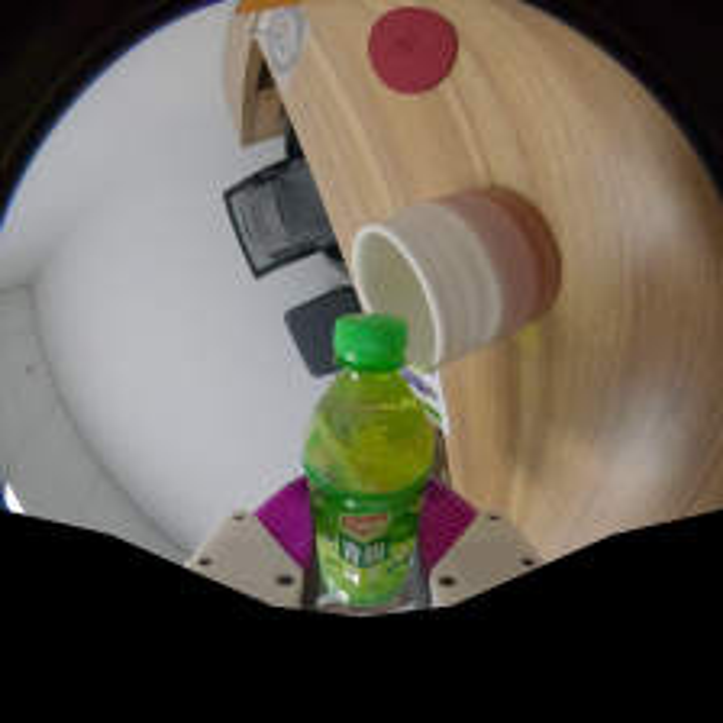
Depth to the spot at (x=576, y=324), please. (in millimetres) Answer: 114
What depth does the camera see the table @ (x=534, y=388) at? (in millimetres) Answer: 167
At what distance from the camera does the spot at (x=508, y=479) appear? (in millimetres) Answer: 244
